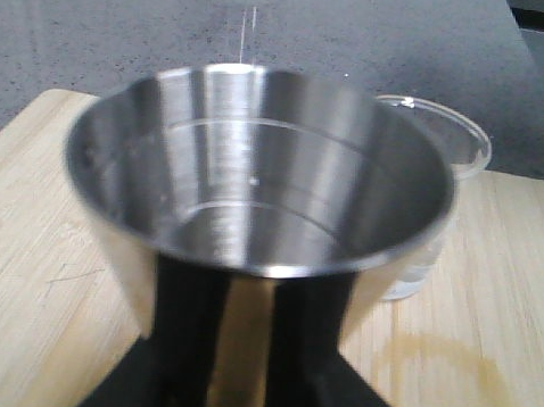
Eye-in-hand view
Q1. How far are you from the jigger near x=258, y=198? Measure from the fingertips. I need it in centimetres. Roughly is fine.
A1. 4 centimeters

